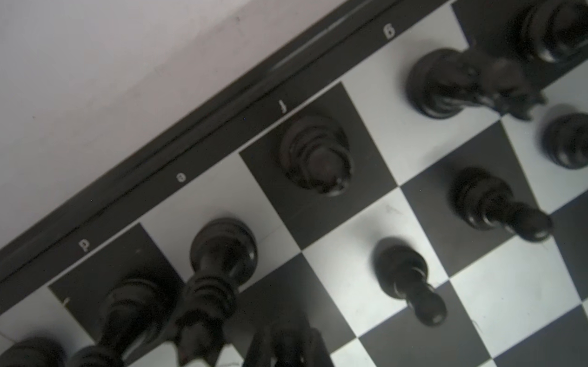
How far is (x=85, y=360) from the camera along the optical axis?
0.071 m

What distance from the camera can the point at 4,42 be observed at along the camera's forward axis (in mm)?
98

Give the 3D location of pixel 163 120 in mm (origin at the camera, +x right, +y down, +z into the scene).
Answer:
(-46, -21, 107)

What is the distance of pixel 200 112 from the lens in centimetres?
8.7

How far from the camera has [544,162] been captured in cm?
10.0

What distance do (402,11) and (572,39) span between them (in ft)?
0.140

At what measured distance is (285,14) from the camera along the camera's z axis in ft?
0.336

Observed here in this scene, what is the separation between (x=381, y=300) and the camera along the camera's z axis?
0.348ft

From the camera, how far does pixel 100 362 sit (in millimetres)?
72

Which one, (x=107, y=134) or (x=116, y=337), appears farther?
(x=107, y=134)

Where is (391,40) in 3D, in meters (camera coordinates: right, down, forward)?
(0.027, -0.038, 0.087)

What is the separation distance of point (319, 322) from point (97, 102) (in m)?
0.102

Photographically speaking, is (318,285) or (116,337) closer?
(116,337)

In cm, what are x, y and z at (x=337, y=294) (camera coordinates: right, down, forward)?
(1.4, 3.4, 10.4)

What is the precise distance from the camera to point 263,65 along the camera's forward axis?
0.280 ft

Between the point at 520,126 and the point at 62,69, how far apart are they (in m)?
0.147

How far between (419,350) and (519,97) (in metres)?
0.085

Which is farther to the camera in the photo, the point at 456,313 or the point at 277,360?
the point at 456,313

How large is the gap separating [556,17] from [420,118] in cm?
3.9

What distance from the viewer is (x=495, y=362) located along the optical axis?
0.116 m

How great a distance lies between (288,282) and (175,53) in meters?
0.080
